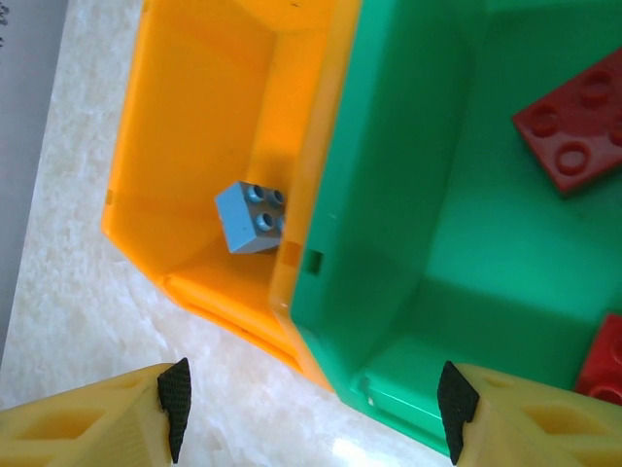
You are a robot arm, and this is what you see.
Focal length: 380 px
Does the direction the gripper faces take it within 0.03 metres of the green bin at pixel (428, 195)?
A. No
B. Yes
A
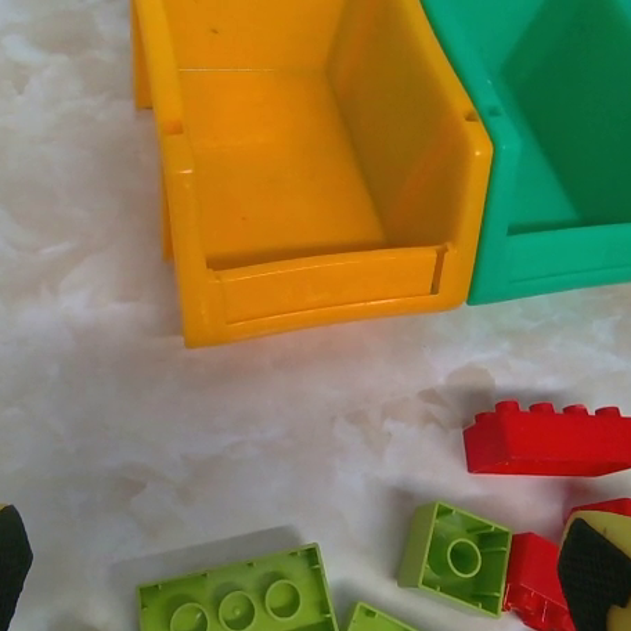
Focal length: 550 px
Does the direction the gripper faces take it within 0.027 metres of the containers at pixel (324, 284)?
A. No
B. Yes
B
